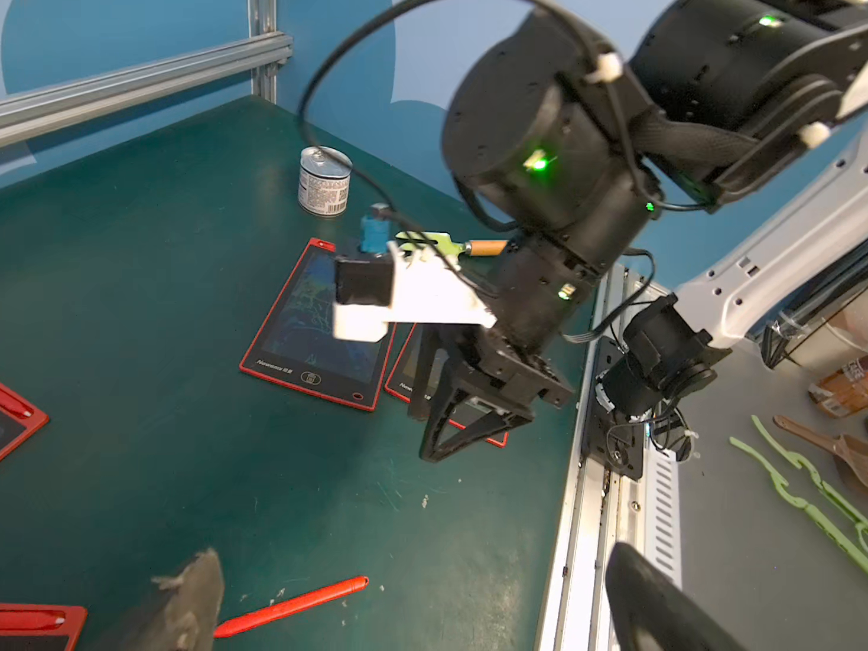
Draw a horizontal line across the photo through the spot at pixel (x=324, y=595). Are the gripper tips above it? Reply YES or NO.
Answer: YES.
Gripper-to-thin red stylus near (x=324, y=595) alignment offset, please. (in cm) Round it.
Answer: Left: 7 centimeters / down: 22 centimeters.
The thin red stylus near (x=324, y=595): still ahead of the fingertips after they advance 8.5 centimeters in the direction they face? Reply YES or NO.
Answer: YES.
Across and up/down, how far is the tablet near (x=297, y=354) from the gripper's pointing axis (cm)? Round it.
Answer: Left: 12 centimeters / down: 13 centimeters.
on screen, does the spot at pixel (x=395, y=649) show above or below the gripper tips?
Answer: Below.
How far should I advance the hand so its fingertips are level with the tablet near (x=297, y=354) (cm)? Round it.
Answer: 30 centimeters.
